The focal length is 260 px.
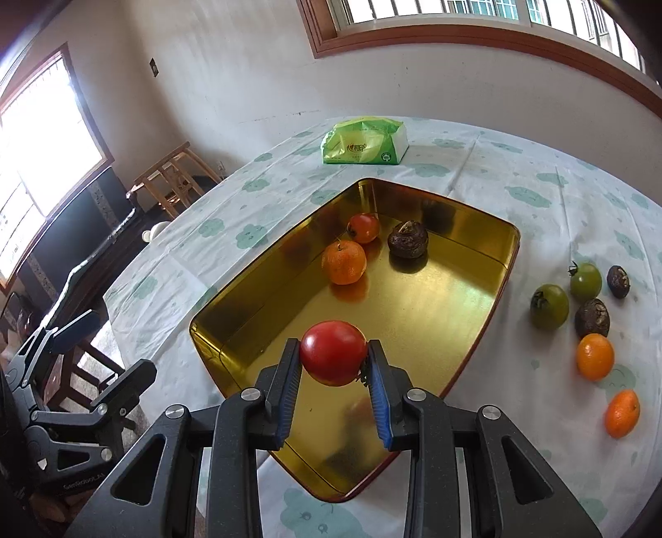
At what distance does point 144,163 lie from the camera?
77.45 inches

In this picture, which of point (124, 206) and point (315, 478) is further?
point (124, 206)

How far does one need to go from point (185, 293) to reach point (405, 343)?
26.6cm

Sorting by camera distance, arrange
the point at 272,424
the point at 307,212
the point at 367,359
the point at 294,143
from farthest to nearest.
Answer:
1. the point at 294,143
2. the point at 307,212
3. the point at 367,359
4. the point at 272,424

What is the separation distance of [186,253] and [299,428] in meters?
0.314

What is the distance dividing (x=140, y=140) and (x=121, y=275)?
259.6 cm

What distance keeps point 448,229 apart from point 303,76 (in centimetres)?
103.4

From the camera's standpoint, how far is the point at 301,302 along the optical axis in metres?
0.236

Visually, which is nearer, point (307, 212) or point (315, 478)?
point (315, 478)

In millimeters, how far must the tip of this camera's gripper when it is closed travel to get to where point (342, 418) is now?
68

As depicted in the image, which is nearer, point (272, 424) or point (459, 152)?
point (272, 424)

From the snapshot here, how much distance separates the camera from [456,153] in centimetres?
36.2

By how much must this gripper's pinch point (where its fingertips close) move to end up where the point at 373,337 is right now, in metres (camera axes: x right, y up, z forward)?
(0.032, -0.009, 0.067)

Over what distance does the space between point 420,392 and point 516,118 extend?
82.2 centimetres

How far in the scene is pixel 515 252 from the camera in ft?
0.502

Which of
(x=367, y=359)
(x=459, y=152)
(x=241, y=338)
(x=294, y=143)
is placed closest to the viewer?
(x=367, y=359)

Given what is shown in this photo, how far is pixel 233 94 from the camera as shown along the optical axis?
1125 millimetres

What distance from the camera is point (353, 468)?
13.4 centimetres

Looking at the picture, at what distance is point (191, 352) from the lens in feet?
0.742

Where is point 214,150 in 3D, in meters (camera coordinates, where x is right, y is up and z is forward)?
(-0.972, 1.069, 1.746)

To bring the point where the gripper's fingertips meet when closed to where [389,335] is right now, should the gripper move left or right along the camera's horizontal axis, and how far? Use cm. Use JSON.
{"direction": "right", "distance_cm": 4.4}

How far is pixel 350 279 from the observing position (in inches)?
8.81

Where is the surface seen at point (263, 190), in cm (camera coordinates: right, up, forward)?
(-12.0, 15.9, 41.8)

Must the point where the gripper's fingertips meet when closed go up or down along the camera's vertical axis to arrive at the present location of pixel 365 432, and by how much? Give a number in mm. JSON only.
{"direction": "down", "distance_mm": 67}

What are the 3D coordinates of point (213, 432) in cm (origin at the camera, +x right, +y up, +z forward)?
(-3.8, -4.9, 6.5)

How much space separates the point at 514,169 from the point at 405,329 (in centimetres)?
34.0

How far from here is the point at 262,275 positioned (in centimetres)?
22.5
